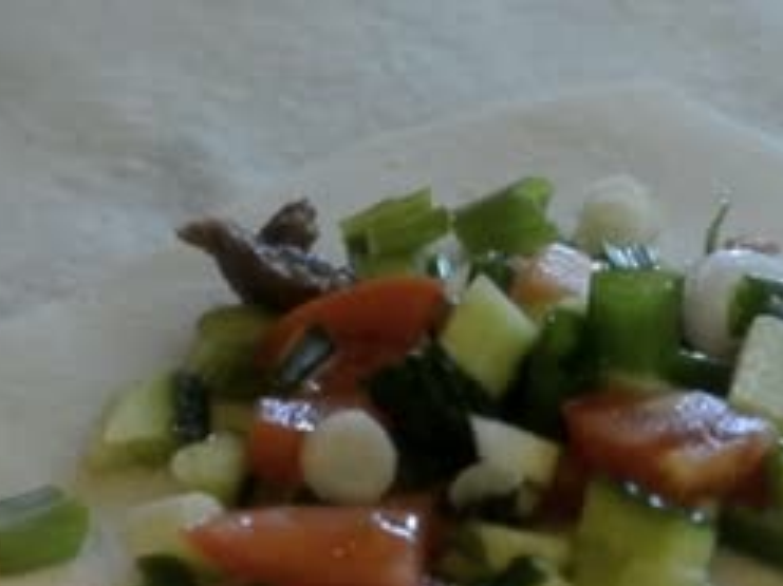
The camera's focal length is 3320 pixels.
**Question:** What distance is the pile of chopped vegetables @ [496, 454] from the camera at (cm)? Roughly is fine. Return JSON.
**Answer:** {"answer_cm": 32}

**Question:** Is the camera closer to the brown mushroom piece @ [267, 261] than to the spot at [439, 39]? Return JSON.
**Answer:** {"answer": true}

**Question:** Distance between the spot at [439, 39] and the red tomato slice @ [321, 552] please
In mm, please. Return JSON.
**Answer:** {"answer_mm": 125}

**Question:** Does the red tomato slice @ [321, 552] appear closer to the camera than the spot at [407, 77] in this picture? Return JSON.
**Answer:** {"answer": true}

